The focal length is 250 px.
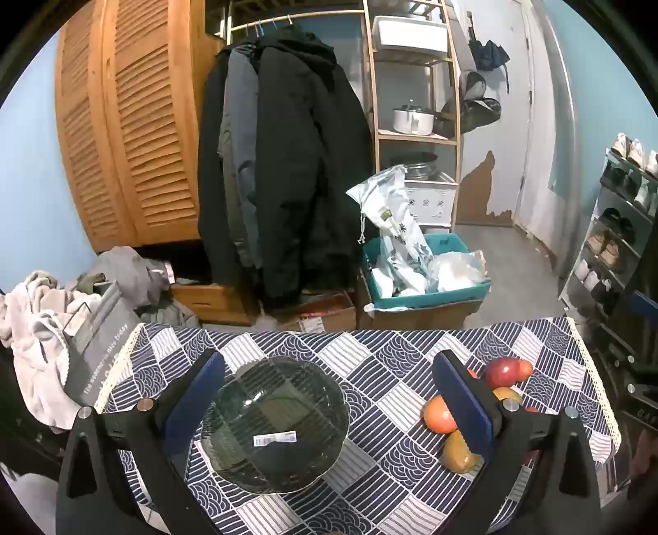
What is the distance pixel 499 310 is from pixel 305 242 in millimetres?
947

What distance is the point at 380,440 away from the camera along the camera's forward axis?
31.8 centimetres

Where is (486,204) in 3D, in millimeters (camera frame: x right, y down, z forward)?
(1177, -538, 1543)

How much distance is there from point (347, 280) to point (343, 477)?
64.5cm

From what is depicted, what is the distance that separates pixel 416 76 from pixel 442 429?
45.88 inches

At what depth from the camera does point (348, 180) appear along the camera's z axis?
62.2cm

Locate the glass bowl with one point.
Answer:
[276, 424]

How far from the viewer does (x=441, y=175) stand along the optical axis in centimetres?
81.9

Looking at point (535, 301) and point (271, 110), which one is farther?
point (535, 301)

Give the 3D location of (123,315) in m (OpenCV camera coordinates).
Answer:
(-0.529, 0.097, 0.495)

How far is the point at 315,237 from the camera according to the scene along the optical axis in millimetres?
720

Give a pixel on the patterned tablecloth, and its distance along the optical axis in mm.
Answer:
(391,362), 436 mm

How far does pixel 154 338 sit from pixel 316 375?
16.26 inches

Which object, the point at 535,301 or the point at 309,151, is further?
the point at 535,301

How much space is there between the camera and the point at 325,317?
83.3 cm

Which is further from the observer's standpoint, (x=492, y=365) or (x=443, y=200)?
(x=443, y=200)

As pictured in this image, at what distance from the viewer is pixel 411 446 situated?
31.0 centimetres

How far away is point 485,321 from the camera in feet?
3.125

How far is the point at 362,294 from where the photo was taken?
0.748 m
